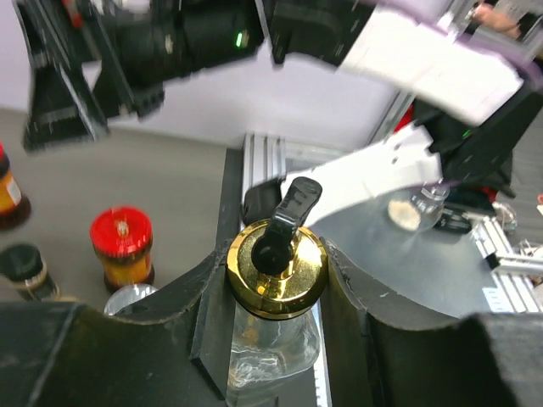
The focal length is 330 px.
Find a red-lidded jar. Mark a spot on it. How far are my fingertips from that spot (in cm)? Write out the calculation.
Where the fingertips would meet: pixel (277, 246), depth ≈ 14.9 cm
Red-lidded jar: pixel (121, 231), depth ≈ 37.9 cm
Ahead = object depth − fingertip depth = 37.9 − 14.9 = 23.0 cm
Right of the fingertips ≈ -17.8 cm
Down from the fingertips ≈ 1.2 cm
Distance = √(ahead² + right² + down²) = √(23.0² + (-17.8)² + 1.2²) = 29.1 cm
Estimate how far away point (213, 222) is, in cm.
58.5
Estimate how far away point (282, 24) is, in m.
0.238
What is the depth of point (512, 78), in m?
0.316
